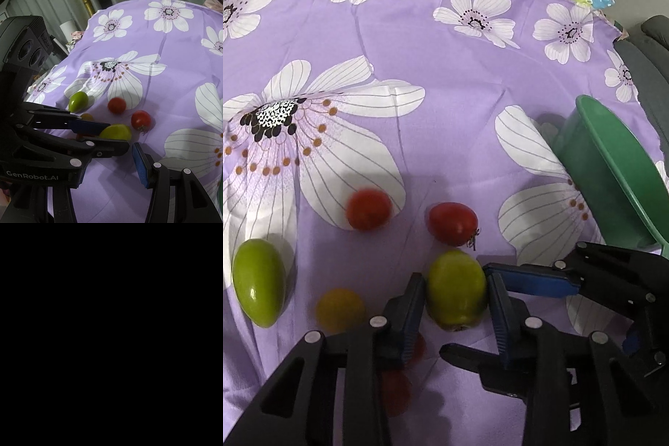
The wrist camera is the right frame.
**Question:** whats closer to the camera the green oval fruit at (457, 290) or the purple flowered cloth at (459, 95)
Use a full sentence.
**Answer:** Between the green oval fruit at (457, 290) and the purple flowered cloth at (459, 95), the lens is nearest to the green oval fruit.

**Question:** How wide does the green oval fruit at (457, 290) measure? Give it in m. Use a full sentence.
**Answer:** The width of the green oval fruit at (457, 290) is 0.030 m.

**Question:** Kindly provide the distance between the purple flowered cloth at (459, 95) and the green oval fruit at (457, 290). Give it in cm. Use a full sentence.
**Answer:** The distance of the purple flowered cloth at (459, 95) from the green oval fruit at (457, 290) is about 16.1 cm.

